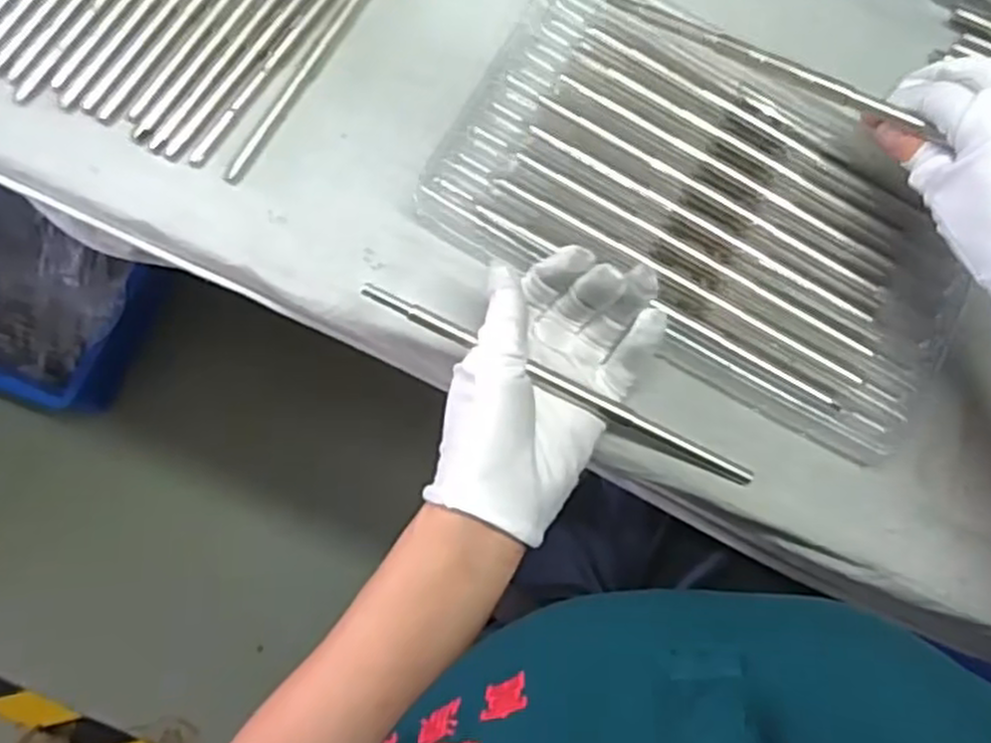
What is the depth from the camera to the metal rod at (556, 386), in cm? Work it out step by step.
Edge pixels: (367, 285), (746, 487)
Actual size across the view ≈ 21.0 cm
Size in the image = √((746 - 367)² + (487 - 285)²) = 429 px
Focal length ≈ 770 px
Distance = focal length · actual size / size in the image = 770 · 21.0 / 429 = 37.7 cm
